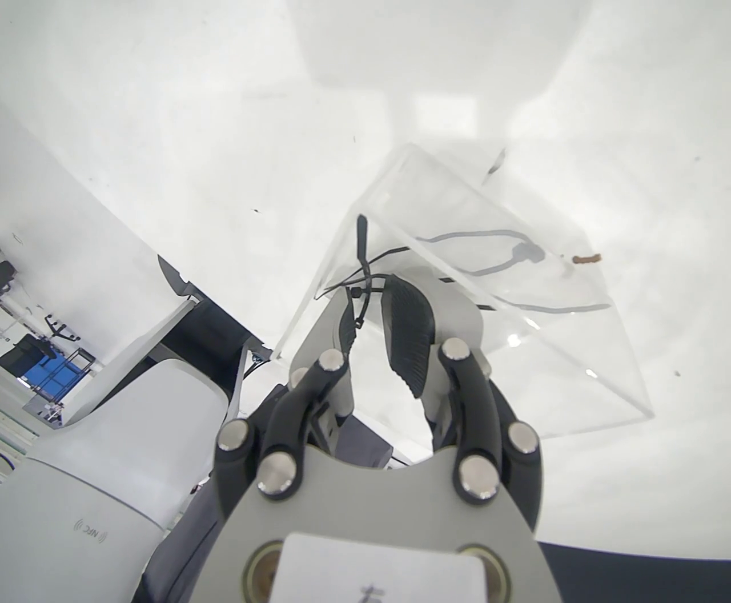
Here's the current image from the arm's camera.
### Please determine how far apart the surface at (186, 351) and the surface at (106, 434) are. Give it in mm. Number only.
373

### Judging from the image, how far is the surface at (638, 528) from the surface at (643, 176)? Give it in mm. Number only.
368

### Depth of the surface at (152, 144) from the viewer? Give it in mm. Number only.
109

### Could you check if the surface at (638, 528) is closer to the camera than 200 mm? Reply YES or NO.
NO.

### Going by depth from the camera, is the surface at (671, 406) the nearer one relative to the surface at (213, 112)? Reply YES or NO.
NO.

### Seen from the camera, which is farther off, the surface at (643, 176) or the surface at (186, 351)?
surface at (186, 351)

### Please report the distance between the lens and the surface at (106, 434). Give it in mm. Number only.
321

